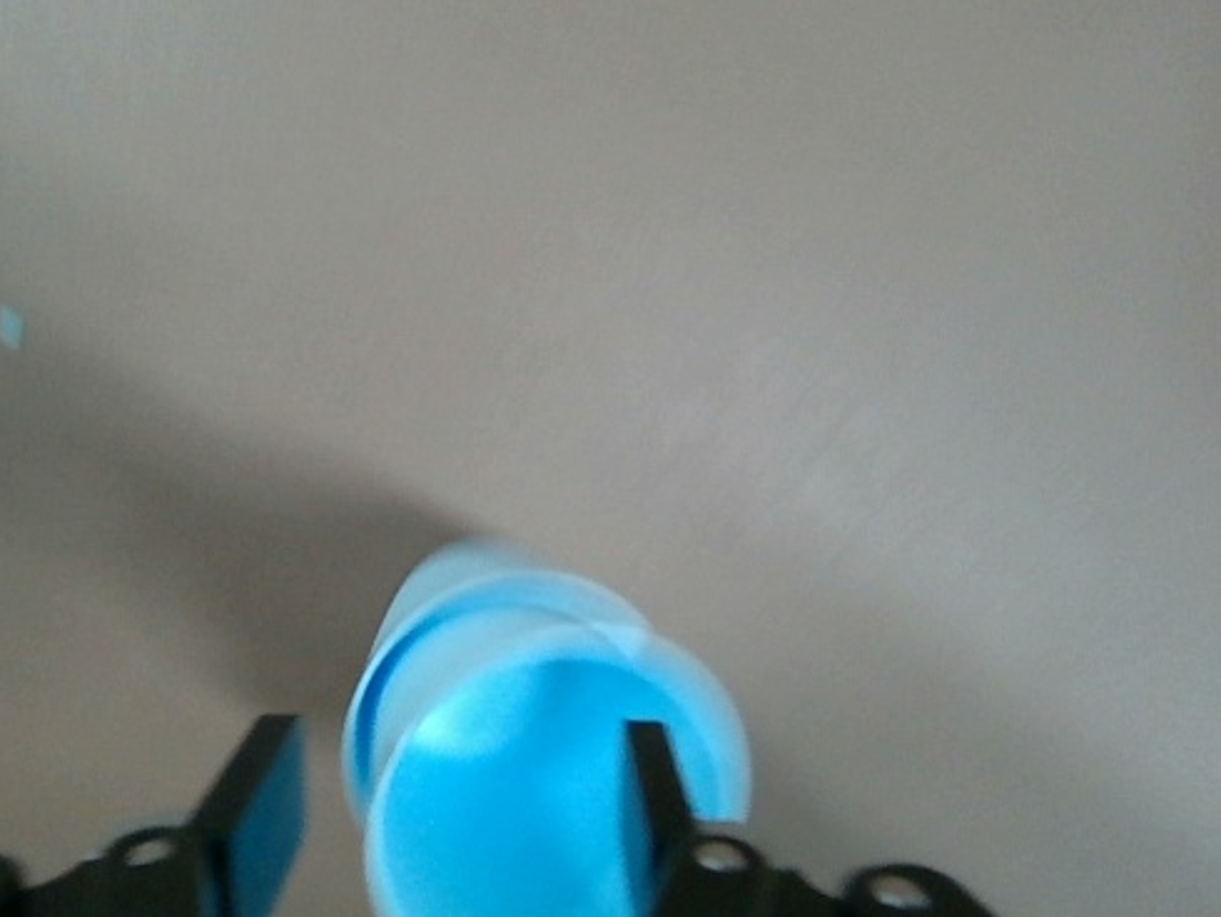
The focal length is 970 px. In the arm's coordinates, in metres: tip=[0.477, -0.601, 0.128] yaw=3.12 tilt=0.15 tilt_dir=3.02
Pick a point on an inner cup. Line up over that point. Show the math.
Inner cup: pixel (529, 826)
Spot straight below the gripper: (446, 723)
Gap right in the image ≈ 0.022 m
Gap up in the image ≈ -0.043 m
Image right, in the arm's axes = (cos(yaw), sin(yaw)) = (cos(3.12), sin(3.12)) = (-1.000, 0.022)
Image up, in the arm's axes = (-sin(yaw), cos(yaw)) = (-0.022, -1.000)
Move = gap right · image right + gap up · image up = 0.022 · (-1.000, 0.022) + (-0.043) · (-0.022, -1.000) = (-0.021, 0.043) m
New position = tip + move = (0.477, -0.601) + (-0.021, 0.043) = (0.456, -0.558) m
Distance to move = √((-0.021)² + 0.043²) = 0.048 m
Lined up before the move (within 0.02 m)? 0.048 ≥ 0.02, so no
